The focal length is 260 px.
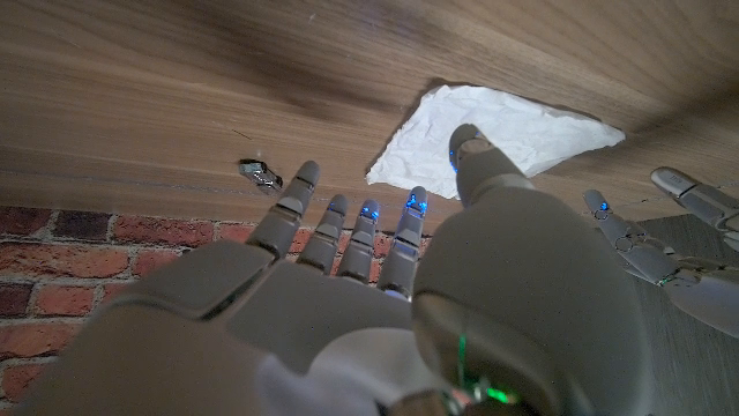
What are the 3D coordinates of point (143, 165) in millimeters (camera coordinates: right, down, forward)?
(-283, -58, 315)

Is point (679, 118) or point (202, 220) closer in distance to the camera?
point (679, 118)

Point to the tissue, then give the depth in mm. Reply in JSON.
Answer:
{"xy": [497, 133], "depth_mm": 241}

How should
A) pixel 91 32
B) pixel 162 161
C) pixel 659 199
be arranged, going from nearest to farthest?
pixel 91 32 → pixel 162 161 → pixel 659 199

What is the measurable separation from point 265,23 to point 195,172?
26.8cm

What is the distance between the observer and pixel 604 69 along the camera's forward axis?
16.9 centimetres

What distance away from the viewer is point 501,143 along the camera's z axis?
26.0cm

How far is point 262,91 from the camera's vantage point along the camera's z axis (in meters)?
0.19

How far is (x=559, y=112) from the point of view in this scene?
0.21 m

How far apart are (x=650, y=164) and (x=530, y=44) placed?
0.29 metres

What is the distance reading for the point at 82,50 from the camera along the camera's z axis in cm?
15.4

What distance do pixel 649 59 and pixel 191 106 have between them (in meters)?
0.32

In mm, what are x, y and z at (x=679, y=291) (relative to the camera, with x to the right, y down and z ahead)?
(262, 59, 220)

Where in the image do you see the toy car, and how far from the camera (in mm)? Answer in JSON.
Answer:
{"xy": [261, 175], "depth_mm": 310}

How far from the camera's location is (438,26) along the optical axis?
139mm

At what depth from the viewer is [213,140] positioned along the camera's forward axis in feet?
0.84

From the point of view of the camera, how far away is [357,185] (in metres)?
0.39

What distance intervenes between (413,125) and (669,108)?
8.03 inches

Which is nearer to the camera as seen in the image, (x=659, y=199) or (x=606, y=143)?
(x=606, y=143)
